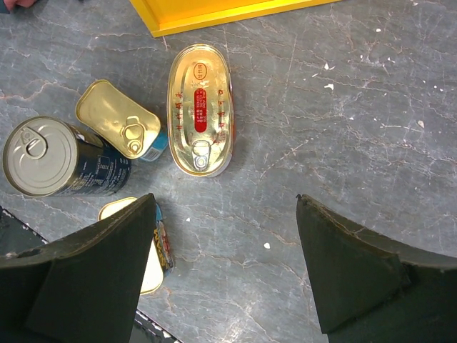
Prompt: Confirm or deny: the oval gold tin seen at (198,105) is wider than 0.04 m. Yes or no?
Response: yes

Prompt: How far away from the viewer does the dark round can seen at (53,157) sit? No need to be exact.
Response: That's 0.25 m.

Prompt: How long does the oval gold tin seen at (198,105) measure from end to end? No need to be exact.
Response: My estimate is 0.15 m.

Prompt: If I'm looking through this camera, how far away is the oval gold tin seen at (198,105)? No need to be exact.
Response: 0.31 m from the camera.

